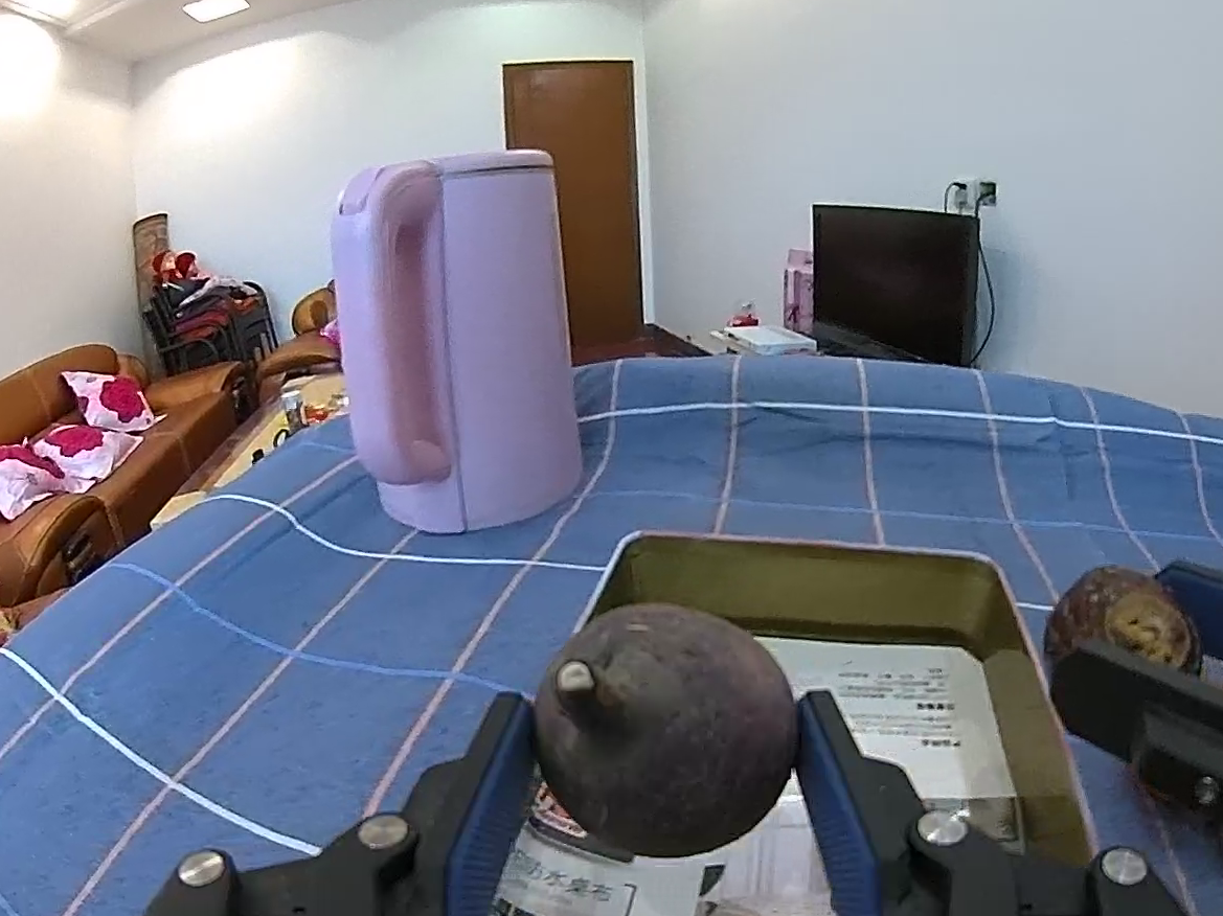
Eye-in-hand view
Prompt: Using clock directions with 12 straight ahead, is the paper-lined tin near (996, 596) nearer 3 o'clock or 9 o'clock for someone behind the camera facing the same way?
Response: 3 o'clock

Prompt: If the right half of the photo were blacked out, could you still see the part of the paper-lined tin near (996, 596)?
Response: no

